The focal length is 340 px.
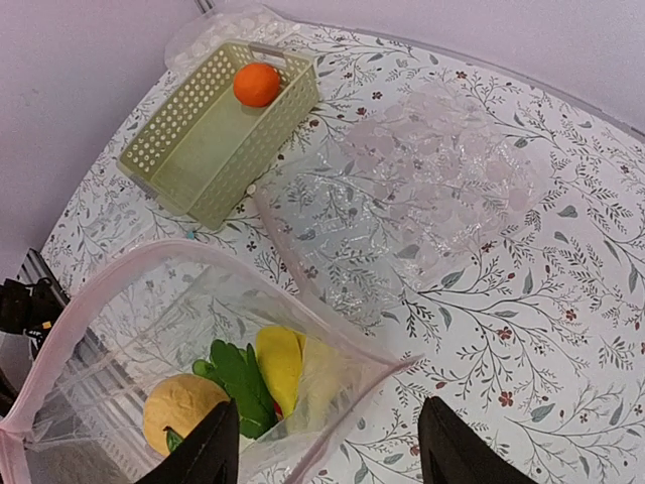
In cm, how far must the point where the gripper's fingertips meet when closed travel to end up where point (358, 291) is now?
31.1

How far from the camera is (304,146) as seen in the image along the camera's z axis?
0.494 meters

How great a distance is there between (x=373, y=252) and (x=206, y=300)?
9.05 inches

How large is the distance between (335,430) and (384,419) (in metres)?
0.057

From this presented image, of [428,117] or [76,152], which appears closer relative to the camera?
[428,117]

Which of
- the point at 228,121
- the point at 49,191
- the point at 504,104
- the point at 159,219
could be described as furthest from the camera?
the point at 49,191

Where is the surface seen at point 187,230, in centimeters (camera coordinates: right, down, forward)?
(-20.4, -1.5, 49.0)

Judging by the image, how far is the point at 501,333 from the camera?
346 millimetres

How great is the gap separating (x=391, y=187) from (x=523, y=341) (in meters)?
0.252

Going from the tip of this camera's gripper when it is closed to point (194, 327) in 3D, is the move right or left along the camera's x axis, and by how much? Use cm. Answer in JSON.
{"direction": "left", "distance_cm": 17.6}

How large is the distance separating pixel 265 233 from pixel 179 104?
0.285 metres

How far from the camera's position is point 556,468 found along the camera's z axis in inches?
10.63

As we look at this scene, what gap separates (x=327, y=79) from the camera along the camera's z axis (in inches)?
21.11

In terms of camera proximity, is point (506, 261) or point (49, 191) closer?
point (506, 261)

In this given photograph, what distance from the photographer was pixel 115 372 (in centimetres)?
43.3

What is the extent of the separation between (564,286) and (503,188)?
0.149 metres

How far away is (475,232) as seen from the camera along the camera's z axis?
0.392 meters

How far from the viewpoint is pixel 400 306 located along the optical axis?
0.384 metres

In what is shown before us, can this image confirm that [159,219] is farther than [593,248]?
Yes

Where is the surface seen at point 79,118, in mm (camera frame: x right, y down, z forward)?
(-532, -264, 585)

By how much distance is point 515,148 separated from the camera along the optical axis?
0.417 meters

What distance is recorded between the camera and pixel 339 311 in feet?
1.307

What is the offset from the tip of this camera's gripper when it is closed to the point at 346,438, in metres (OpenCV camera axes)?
(0.024, 0.170, 0.250)

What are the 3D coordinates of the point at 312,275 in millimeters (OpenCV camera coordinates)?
(-13, 44, 421)

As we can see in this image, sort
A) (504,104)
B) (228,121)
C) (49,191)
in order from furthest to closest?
(49,191) → (228,121) → (504,104)

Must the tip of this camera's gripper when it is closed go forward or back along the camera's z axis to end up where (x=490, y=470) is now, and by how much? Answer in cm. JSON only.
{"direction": "back", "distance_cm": 3.9}

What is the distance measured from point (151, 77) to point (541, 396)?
0.960m
